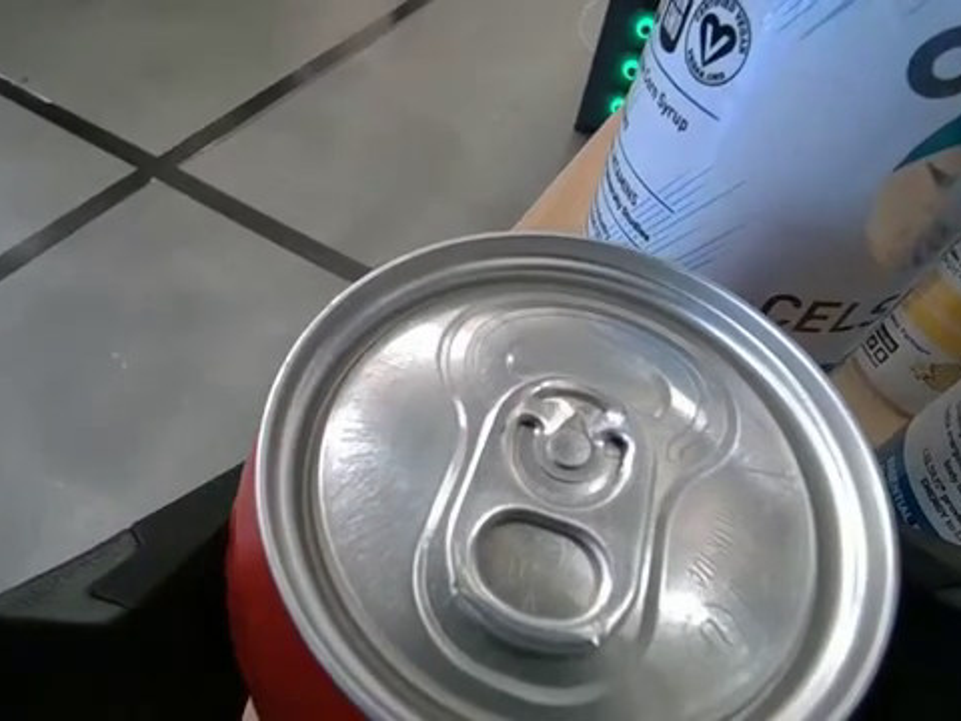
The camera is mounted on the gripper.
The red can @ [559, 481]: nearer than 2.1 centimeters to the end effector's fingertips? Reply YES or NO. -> NO
